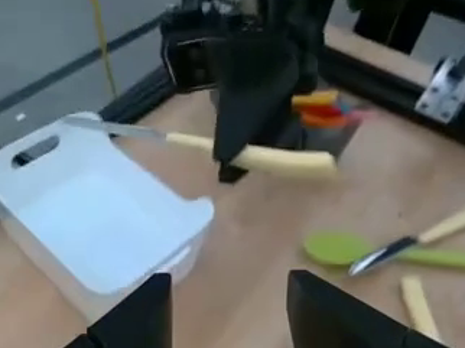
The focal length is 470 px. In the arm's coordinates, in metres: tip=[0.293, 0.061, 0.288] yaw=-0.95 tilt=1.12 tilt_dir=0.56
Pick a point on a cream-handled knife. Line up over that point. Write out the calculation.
Cream-handled knife: pixel (273, 159)
Spot straight below the gripper: below the image
Offset right in the image ~ 0.053 m
Offset up in the image ~ 0.149 m
Image right, in the arm's axes = (cos(yaw), sin(yaw)) = (cos(-0.95), sin(-0.95)) = (0.582, -0.813)
Image up, in the arm's axes = (-sin(yaw), cos(yaw)) = (0.813, 0.582)
Move = offset right * image right + offset up * image up = 0.053 * (0.582, -0.813) + 0.149 * (0.813, 0.582) = (0.152, 0.044) m
New position = tip + move = (0.293, 0.061) + (0.152, 0.044) = (0.445, 0.105) m
Distance to move = sqrt(0.152**2 + 0.044**2) = 0.158 m
Already lined up (within 0.02 m)? 0.158 >= 0.02, so no
